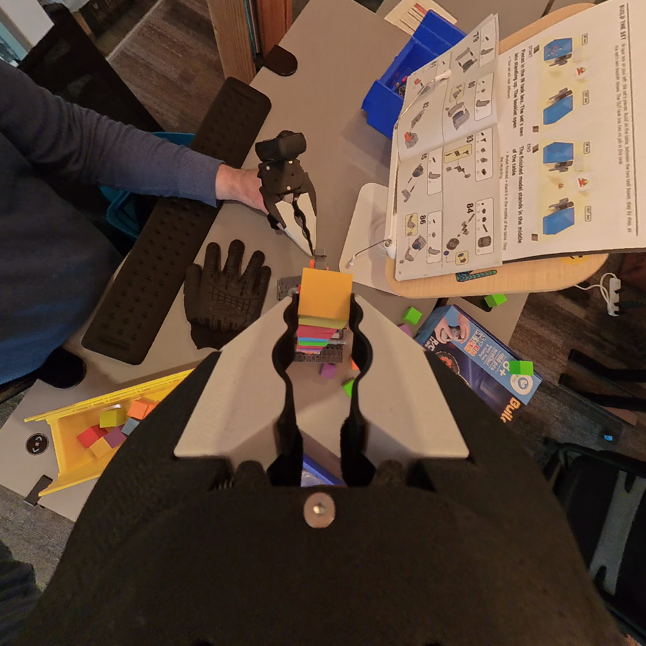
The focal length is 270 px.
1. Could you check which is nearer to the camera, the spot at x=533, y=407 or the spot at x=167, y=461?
Looking at the spot at x=533, y=407 and the spot at x=167, y=461, the camera sits closer to the spot at x=167, y=461.
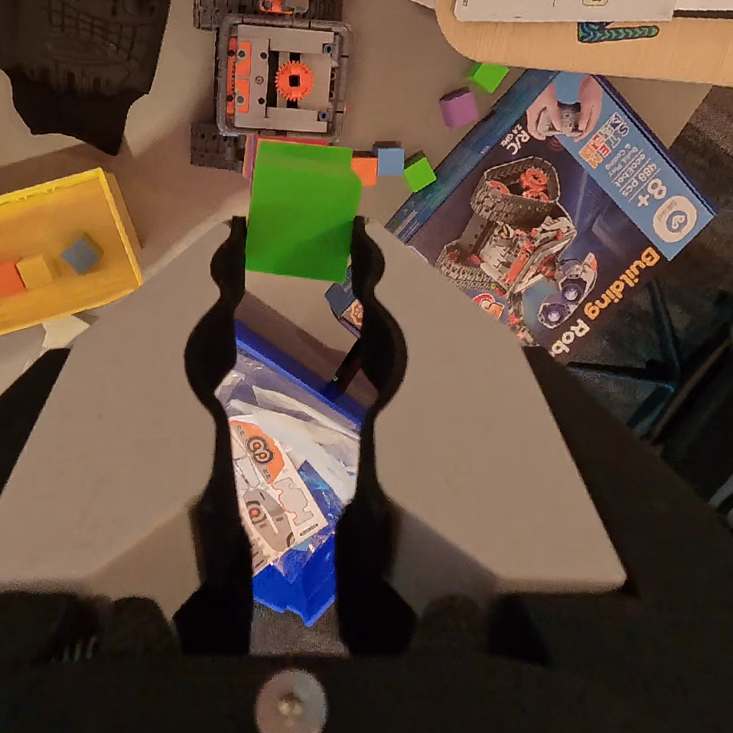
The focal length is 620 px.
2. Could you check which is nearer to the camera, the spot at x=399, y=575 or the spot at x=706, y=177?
Looking at the spot at x=399, y=575 and the spot at x=706, y=177, the camera sits closer to the spot at x=399, y=575.
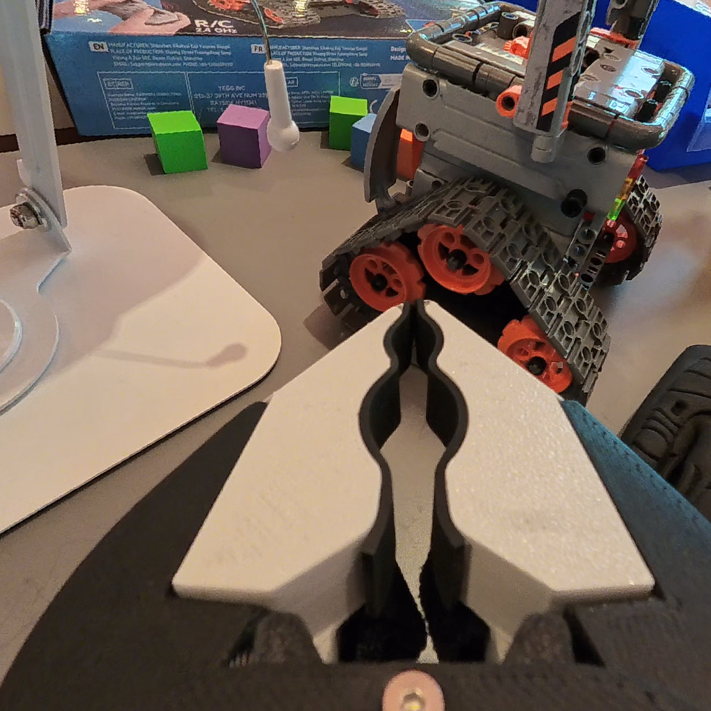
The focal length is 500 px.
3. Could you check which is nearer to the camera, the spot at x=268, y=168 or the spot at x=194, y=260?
Looking at the spot at x=268, y=168 and the spot at x=194, y=260, the camera sits closer to the spot at x=194, y=260.
